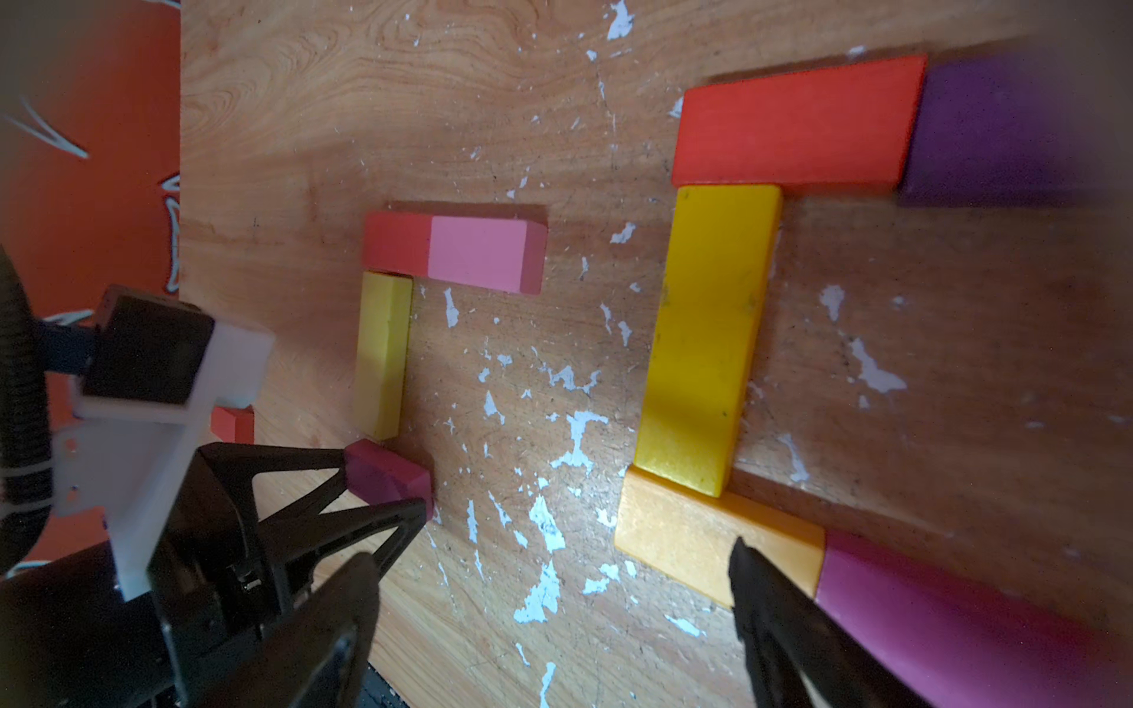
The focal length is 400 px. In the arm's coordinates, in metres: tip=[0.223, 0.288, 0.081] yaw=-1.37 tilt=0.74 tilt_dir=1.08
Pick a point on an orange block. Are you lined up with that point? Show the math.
Orange block: at (674, 533)
Going straight down, the gripper lands at: (643, 500)
Offset right in the image ≈ 0.011 m
Offset up in the image ≈ -0.008 m
Image right, in the arm's axes = (cos(yaw), sin(yaw)) = (cos(-1.37), sin(-1.37)) = (0.199, -0.980)
Image up, in the arm's axes = (-sin(yaw), cos(yaw)) = (0.980, 0.199)
Move = offset right × image right + offset up × image up = 0.011 × (0.199, -0.980) + (-0.008) × (0.980, 0.199) = (-0.006, -0.012) m
Target = tip + move = (0.223, 0.288) + (-0.006, -0.012) = (0.217, 0.276) m
Distance to move = √((-0.006)² + (-0.012)²) = 0.013 m
Lined up (within 0.02 m)? 0.013 < 0.02, so yes
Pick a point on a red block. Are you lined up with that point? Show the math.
Red block: at (797, 121)
Going straight down, the gripper lands at: (643, 500)
Offset right in the image ≈ 0.044 m
Offset up in the image ≈ 0.108 m
Image right, in the arm's axes = (cos(yaw), sin(yaw)) = (cos(-1.37), sin(-1.37)) = (0.199, -0.980)
Image up, in the arm's axes = (-sin(yaw), cos(yaw)) = (0.980, 0.199)
Move = offset right × image right + offset up × image up = 0.044 × (0.199, -0.980) + 0.108 × (0.980, 0.199) = (0.115, -0.022) m
Target = tip + move = (0.223, 0.288) + (0.115, -0.022) = (0.338, 0.266) m
Distance to move = √(0.115² + (-0.022)²) = 0.117 m
Lined up (within 0.02 m)? 0.117 ≥ 0.02, so no
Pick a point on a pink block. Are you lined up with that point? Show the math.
Pink block: at (478, 254)
Going straight down, the gripper lands at: (643, 500)
Offset right in the image ≈ -0.078 m
Offset up in the image ≈ 0.087 m
Image right, in the arm's axes = (cos(yaw), sin(yaw)) = (cos(-1.37), sin(-1.37)) = (0.199, -0.980)
Image up, in the arm's axes = (-sin(yaw), cos(yaw)) = (0.980, 0.199)
Move = offset right × image right + offset up × image up = -0.078 × (0.199, -0.980) + 0.087 × (0.980, 0.199) = (0.070, 0.094) m
Target = tip + move = (0.223, 0.288) + (0.070, 0.094) = (0.293, 0.382) m
Distance to move = √(0.070² + 0.094²) = 0.117 m
Lined up (within 0.02 m)? 0.117 ≥ 0.02, so no
